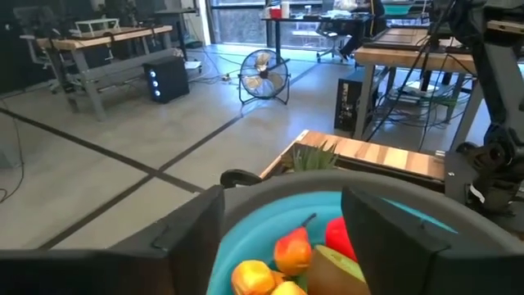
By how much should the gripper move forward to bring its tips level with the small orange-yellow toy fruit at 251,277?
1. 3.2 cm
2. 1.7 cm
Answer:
1. 3.2 cm
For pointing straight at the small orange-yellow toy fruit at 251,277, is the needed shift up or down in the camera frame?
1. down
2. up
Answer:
1. down
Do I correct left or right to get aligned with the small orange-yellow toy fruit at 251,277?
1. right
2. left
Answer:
2. left
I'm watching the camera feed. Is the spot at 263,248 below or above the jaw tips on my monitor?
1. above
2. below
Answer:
2. below
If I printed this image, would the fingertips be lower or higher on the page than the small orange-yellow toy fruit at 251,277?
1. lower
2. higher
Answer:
2. higher
